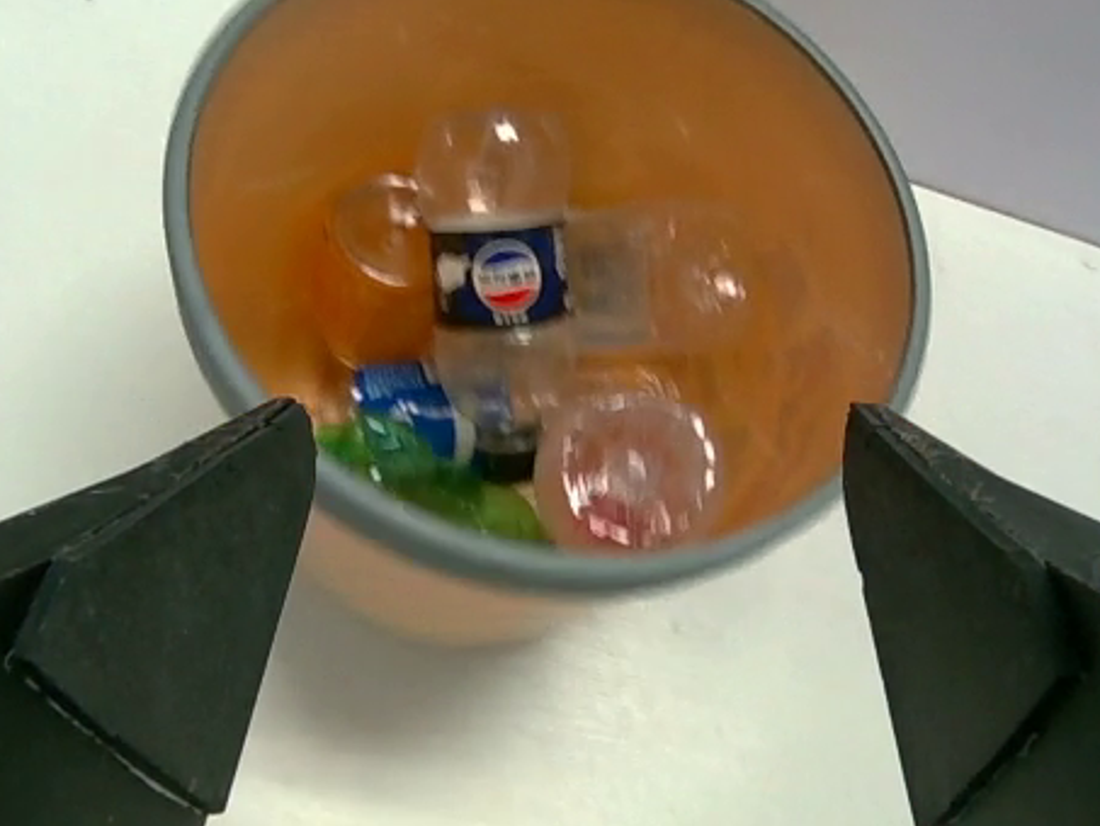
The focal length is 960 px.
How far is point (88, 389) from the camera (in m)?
0.467
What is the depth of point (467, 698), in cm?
45.3
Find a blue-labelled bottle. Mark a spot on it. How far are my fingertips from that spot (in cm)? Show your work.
Where the fingertips would meet: pixel (573, 422), depth ~ 14.9 cm
Blue-labelled bottle: pixel (489, 166), depth ~ 37.6 cm
Ahead = object depth - fingertip depth = 37.6 - 14.9 = 22.7 cm
Right of the fingertips ~ -4.1 cm
Down from the fingertips ~ -7.5 cm
Total distance = sqrt(ahead**2 + right**2 + down**2) = sqrt(22.7**2 + (-4.1)**2 + (-7.5)**2) = 24.3 cm
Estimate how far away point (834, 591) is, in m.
0.530
